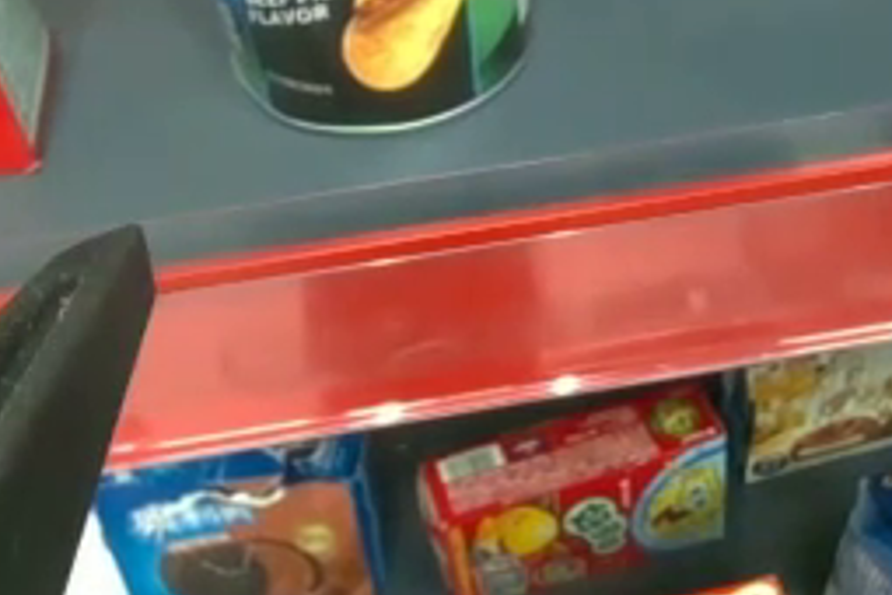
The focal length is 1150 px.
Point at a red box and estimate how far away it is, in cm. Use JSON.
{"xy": [554, 505], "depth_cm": 53.3}
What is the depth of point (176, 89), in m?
0.241
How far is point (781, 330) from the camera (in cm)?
23.2
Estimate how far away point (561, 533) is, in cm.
54.9
